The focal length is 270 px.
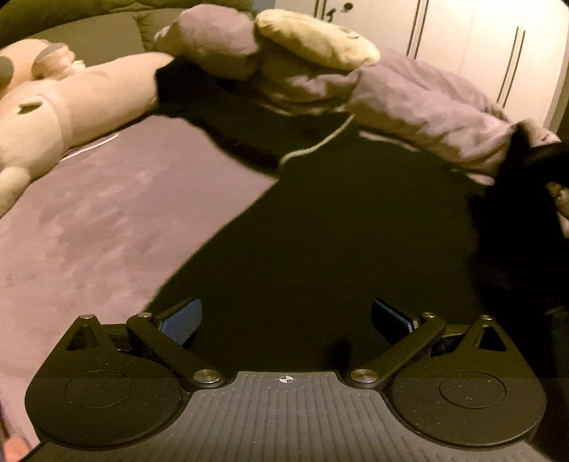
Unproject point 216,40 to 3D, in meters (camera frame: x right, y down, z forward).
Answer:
(-0.145, -0.412, 0.430)

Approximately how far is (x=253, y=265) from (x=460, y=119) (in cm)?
54.7

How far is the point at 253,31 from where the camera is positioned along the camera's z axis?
17.87 inches

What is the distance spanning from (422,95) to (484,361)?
0.596 meters

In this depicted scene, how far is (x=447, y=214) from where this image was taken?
31.2cm

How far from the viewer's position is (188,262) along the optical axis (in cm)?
21.0

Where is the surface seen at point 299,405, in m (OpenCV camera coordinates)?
(0.003, 0.039, 0.052)

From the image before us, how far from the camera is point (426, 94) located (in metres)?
0.476

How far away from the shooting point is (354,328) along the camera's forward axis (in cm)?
18.8

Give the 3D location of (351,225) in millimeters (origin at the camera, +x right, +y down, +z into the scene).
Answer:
(68, -10, 266)

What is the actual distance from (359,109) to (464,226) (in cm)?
32.9

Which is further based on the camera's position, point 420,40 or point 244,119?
point 420,40

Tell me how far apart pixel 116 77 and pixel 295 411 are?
20.18 inches

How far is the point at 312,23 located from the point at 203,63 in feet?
0.824

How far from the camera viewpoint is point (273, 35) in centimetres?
43.5

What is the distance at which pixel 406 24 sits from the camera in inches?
52.12

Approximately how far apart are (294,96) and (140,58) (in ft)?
1.118

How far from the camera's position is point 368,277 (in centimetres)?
22.3

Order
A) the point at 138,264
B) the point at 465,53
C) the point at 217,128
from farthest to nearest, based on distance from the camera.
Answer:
the point at 465,53 > the point at 217,128 > the point at 138,264

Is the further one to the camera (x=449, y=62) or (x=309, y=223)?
(x=449, y=62)

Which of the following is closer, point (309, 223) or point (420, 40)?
point (309, 223)

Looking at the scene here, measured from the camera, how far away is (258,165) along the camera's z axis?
0.356 m

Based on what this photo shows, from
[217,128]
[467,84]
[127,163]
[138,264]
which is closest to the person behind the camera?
[138,264]
